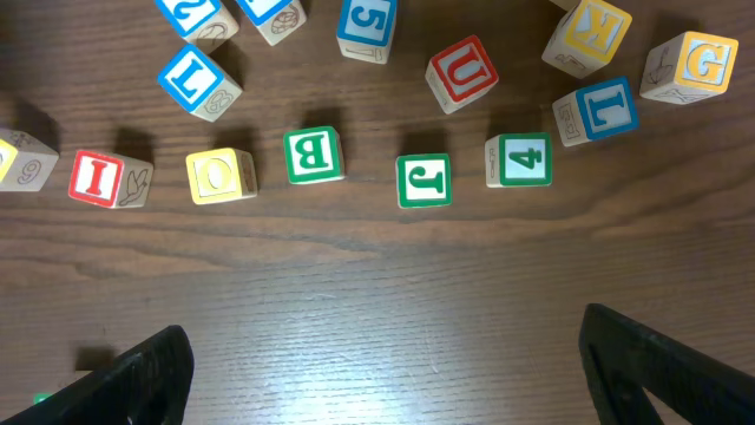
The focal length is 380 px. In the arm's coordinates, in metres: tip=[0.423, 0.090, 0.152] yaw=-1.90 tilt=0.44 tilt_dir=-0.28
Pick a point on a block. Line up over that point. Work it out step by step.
Block: at (690, 63)
Where the gripper would land: (381, 266)
Gap right in the image ~ 0.174 m
Gap up in the image ~ 0.121 m
Image right, in the arm's axes = (cos(yaw), sin(yaw)) = (cos(-1.90), sin(-1.90)) = (-0.323, -0.946)
Image up, in the arm's axes = (-sin(yaw), cos(yaw)) = (0.946, -0.323)
Move = gap right * image right + gap up * image up = 0.174 * (-0.323, -0.946) + 0.121 * (0.946, -0.323) = (0.058, -0.204) m
New position = tip + move = (0.423, 0.090) + (0.058, -0.204) = (0.481, -0.114) m
Distance to move = sqrt(0.058**2 + (-0.204)**2) = 0.212 m
Lined up before moving (within 0.02 m)? 0.212 >= 0.02, so no
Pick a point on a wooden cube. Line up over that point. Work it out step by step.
Wooden cube: at (111, 177)
Where the gripper would land: (381, 266)
Gap right in the image ~ -0.159 m
Gap up in the image ~ 0.055 m
Image right, in the arm's axes = (cos(yaw), sin(yaw)) = (cos(-1.90), sin(-1.90)) = (-0.323, -0.946)
Image up, in the arm's axes = (-sin(yaw), cos(yaw)) = (0.946, -0.323)
Move = gap right * image right + gap up * image up = -0.159 * (-0.323, -0.946) + 0.055 * (0.946, -0.323) = (0.103, 0.133) m
New position = tip + move = (0.423, 0.090) + (0.103, 0.133) = (0.526, 0.223) m
Distance to move = sqrt(0.103**2 + 0.133**2) = 0.168 m
Lined up before moving (within 0.02 m)? 0.168 >= 0.02, so no
